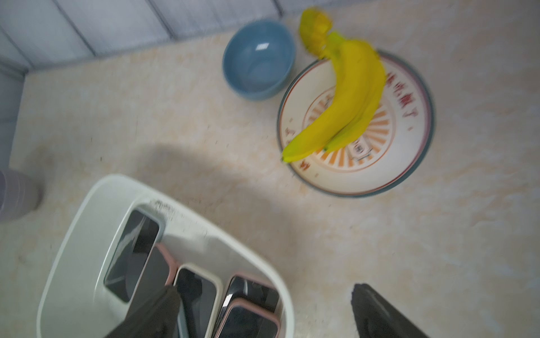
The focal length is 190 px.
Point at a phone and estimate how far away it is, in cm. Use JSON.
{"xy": [248, 322], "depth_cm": 24.9}
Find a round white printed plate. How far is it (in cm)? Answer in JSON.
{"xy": [366, 168], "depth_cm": 26.0}
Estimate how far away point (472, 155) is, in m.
0.235
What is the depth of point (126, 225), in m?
0.344
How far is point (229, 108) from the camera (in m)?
0.333
